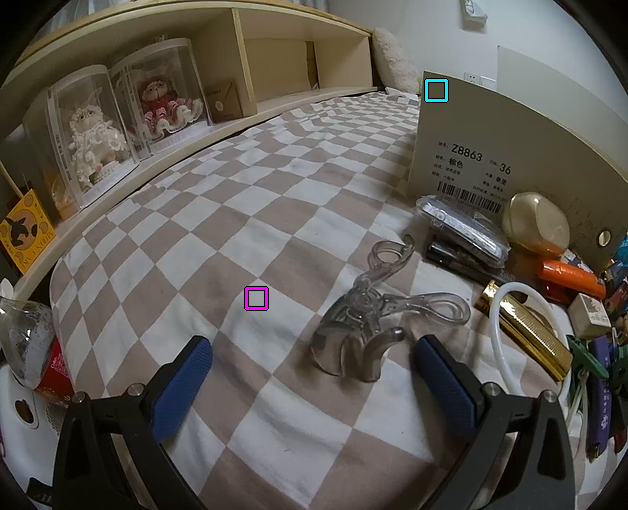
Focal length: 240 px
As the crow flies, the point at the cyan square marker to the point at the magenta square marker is 7.6 inches.
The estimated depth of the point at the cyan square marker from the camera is 4.9 inches.
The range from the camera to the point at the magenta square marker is 4.8 inches.
